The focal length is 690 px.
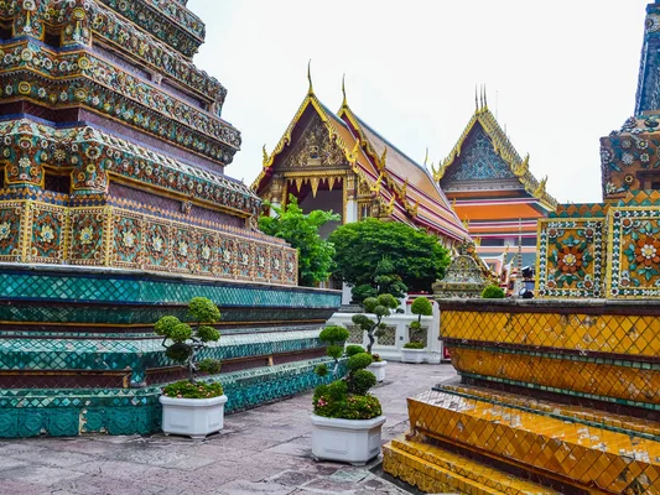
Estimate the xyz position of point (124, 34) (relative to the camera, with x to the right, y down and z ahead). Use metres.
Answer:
(-2.24, -2.33, 7.49)

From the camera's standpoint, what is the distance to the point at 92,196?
20.5 ft

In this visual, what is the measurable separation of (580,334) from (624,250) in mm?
542

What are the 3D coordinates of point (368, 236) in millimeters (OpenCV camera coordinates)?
(1094, -300, 19521)

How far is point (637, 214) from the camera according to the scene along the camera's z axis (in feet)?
11.6

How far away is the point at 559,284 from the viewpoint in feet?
12.9

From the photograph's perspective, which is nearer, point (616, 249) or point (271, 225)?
point (616, 249)

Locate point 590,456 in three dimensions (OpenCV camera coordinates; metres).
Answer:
(1.08, 0.87, 2.83)

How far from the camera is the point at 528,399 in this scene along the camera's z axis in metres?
3.70

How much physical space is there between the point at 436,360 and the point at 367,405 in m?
10.0

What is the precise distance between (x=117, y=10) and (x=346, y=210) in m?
15.5

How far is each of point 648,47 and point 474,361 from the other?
2.45 m

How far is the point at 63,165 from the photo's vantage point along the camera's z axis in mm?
6459

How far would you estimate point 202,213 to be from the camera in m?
8.38

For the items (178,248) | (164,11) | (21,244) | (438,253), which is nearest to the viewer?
(21,244)

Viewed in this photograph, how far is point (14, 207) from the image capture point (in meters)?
5.92

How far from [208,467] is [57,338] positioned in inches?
70.9

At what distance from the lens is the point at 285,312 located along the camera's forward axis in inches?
341

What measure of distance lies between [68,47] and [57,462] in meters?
4.17

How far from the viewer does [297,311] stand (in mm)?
9028

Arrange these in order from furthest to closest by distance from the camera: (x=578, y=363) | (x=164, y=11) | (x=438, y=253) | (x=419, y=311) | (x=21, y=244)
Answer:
1. (x=438, y=253)
2. (x=419, y=311)
3. (x=164, y=11)
4. (x=21, y=244)
5. (x=578, y=363)

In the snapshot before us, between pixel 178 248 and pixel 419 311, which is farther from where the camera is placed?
pixel 419 311

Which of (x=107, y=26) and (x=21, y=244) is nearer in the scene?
(x=21, y=244)
